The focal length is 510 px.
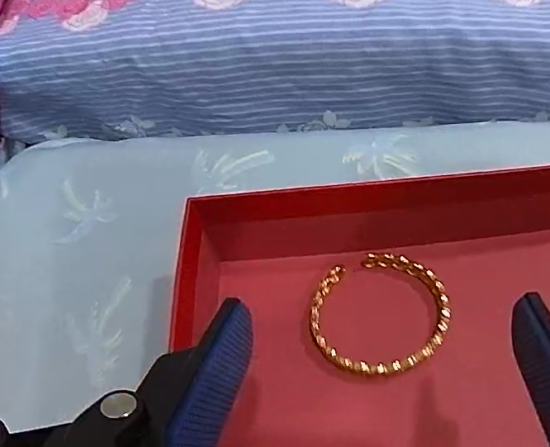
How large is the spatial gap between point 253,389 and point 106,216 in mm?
132

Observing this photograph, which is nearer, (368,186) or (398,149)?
(368,186)

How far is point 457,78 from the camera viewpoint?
291 millimetres

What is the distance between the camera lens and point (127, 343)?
231 mm

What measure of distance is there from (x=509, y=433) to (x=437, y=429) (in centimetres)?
2.9

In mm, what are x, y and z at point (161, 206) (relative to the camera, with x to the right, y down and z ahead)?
(-62, -8, 274)

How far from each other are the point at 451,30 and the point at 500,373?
0.650 ft

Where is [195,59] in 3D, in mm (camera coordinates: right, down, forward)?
(-53, -101, 308)

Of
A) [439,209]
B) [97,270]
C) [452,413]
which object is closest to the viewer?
[452,413]

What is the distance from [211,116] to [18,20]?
190 millimetres

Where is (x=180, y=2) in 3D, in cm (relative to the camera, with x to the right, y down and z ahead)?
(-6.9, -14.6, 31.9)

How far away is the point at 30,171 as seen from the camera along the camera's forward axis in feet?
1.017

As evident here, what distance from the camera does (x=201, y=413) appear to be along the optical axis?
3.53 inches

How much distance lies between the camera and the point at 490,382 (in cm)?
19.0

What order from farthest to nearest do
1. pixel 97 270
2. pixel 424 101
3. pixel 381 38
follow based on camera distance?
pixel 424 101
pixel 381 38
pixel 97 270

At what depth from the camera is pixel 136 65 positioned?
0.317m

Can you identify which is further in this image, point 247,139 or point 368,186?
point 247,139

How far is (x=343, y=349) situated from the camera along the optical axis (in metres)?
0.210

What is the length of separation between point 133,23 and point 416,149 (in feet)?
0.667

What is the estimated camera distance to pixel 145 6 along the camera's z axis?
32.3 cm

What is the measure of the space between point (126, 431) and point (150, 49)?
10.99 inches

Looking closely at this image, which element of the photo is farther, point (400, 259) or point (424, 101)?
point (424, 101)

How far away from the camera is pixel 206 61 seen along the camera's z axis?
308 millimetres
